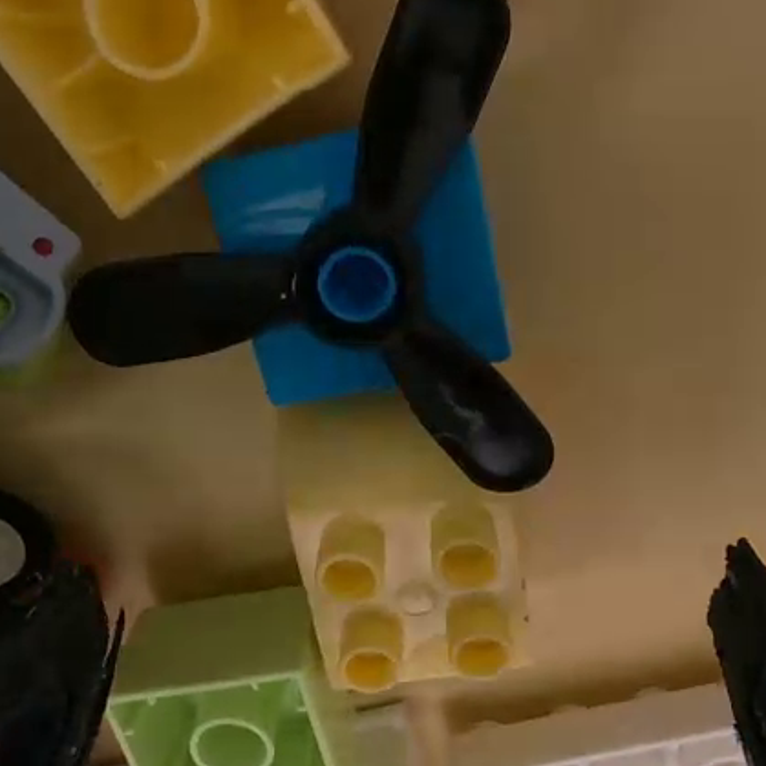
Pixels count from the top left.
To center the black propeller at (311, 284) on the tool axis, the gripper moves 10 mm left and 42 mm up.
Relative to the gripper's fingertips, the three-bladed plastic propeller at (426, 103) is positioned 3 mm right, 62 mm up and 12 mm forward.
In the left-right direction, the upside-down yellow brick at (52, 19) is displaced from the claw by 40 mm left.
